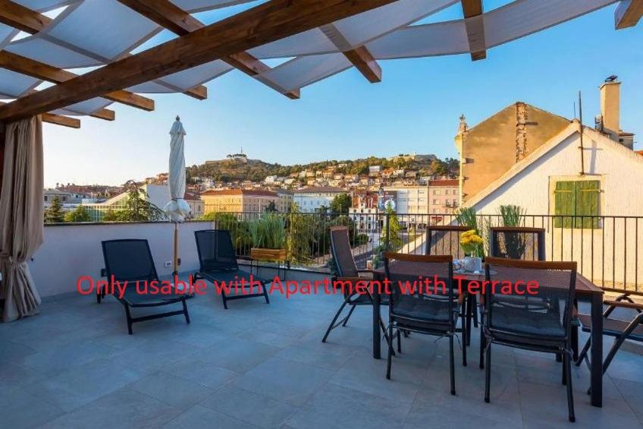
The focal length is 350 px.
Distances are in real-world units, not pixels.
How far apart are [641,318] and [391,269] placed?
162 cm

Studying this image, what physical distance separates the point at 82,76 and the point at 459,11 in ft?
11.7

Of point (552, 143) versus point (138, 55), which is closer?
point (138, 55)

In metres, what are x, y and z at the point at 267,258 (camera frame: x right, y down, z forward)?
(-0.93, 0.76, 5.99)

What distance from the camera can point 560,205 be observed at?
9312 mm

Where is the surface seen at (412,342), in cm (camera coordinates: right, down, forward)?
(89, 125, 340)

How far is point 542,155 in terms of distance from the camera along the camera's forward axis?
9.62 meters

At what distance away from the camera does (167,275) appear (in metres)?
6.27

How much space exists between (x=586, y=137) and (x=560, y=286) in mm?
9354

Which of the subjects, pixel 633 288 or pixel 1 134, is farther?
pixel 633 288

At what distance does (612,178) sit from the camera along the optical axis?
888 cm

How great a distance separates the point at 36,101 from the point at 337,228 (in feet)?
11.7

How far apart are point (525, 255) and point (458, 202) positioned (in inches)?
484

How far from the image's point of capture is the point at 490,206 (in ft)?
33.7

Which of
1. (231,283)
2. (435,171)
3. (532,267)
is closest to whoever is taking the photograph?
(532,267)

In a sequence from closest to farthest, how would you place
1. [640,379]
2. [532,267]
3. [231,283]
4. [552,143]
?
[532,267] → [640,379] → [231,283] → [552,143]

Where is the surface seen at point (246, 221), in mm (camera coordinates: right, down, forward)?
(-1529, 140, 7121)

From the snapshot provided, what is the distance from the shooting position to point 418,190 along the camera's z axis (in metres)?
25.5

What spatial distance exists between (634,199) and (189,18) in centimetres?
1075

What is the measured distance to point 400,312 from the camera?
268cm

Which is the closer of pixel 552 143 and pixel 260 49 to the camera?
pixel 260 49

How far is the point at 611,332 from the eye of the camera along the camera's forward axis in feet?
8.00

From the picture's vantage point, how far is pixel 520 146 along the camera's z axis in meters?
12.4
